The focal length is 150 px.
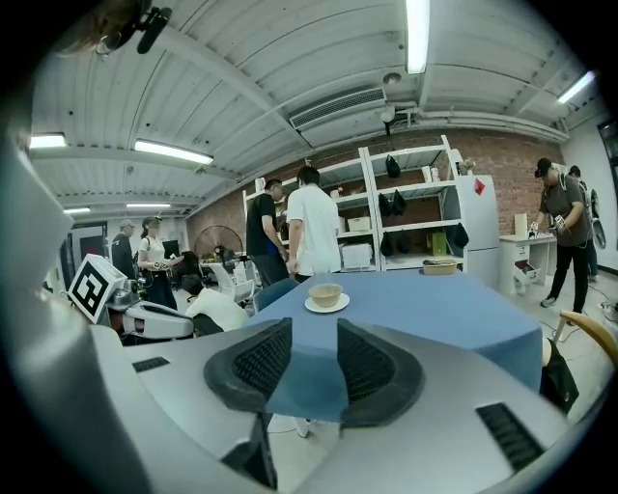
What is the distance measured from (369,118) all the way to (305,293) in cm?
234.0

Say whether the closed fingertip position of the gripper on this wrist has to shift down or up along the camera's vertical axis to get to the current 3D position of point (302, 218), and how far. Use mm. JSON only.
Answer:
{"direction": "up", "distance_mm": 268}

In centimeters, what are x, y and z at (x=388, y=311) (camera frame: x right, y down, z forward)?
(22.3, 18.4, 37.6)

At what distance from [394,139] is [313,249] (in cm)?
227.6

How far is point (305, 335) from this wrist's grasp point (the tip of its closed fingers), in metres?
0.28

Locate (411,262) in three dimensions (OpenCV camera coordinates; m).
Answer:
(1.095, 0.163, 1.412)

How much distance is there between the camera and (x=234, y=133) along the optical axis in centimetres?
176.2

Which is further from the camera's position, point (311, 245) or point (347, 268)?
point (347, 268)

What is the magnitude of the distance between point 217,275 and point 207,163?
5.929 feet

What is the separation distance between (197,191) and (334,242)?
4.55m

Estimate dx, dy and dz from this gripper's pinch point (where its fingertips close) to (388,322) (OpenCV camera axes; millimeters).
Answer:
(203, 138, 217)

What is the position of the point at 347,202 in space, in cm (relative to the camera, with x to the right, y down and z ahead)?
(43.4, -56.4, 171.8)

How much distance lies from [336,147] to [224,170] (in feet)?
8.06

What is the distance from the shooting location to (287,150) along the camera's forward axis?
8.521 ft

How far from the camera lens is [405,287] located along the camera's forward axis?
19.97 inches

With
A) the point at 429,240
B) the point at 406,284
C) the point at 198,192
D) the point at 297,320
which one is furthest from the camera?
the point at 198,192

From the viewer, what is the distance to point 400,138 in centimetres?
176.2

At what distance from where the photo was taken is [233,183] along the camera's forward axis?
3255 millimetres

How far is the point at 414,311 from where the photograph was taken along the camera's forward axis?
13.39 inches

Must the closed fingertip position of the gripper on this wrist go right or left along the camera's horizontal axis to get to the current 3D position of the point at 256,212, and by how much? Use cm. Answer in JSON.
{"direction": "left", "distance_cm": 55.4}

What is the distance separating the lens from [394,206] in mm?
1366

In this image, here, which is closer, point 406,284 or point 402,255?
point 406,284

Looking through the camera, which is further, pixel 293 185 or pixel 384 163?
pixel 293 185

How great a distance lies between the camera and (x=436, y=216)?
1.69 m

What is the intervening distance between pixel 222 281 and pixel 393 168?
245.8 centimetres

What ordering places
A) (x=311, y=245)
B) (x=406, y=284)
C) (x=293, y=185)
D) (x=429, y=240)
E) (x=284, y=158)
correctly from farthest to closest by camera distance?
(x=284, y=158)
(x=293, y=185)
(x=429, y=240)
(x=311, y=245)
(x=406, y=284)

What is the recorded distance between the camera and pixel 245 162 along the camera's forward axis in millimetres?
2755
